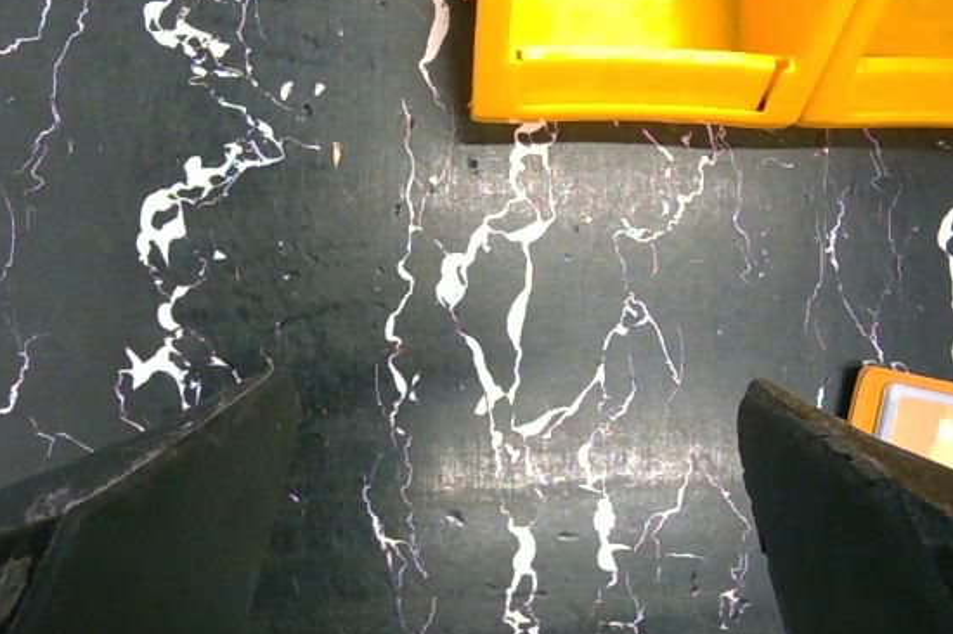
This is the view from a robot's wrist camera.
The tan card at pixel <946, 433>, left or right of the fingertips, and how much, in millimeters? About 178mm to the right, I think.
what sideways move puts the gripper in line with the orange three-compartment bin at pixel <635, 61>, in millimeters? 39mm to the right to line up with the orange three-compartment bin at pixel <635, 61>.
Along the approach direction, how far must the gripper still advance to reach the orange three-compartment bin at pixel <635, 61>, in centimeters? It's 14cm.
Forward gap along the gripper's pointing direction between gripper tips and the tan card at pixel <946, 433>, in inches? 3in forward.
